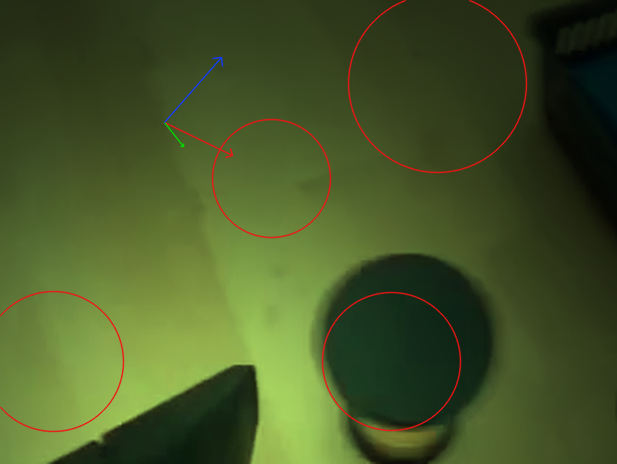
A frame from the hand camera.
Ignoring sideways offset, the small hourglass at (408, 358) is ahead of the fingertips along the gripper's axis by 3.6 centimeters.
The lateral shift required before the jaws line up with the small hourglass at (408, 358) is 0.3 centimeters left.
